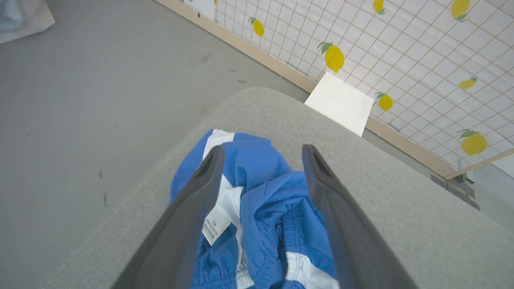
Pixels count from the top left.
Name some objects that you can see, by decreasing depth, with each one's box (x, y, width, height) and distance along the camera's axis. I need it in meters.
white paper sheet: [305, 72, 68, 64], 0.714 m
blue jacket: [170, 129, 169, 159], 0.170 m

